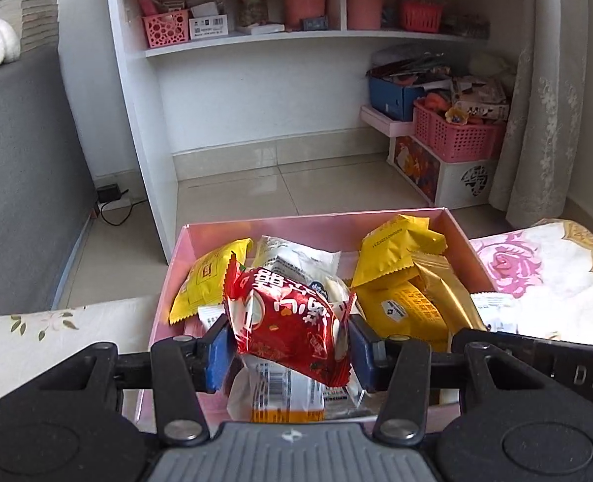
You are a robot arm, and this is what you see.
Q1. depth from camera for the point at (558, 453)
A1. 4.4 cm, roughly.

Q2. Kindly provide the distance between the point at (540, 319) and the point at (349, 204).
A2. Best guess: 75.5 cm.

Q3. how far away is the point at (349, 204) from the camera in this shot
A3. That's 100.6 cm.

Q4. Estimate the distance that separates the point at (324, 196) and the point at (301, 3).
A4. My estimate is 53.6 cm.

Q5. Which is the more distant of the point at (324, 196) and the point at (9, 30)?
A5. The point at (324, 196) sits farther back.

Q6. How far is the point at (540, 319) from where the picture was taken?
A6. It's about 27.4 cm away.

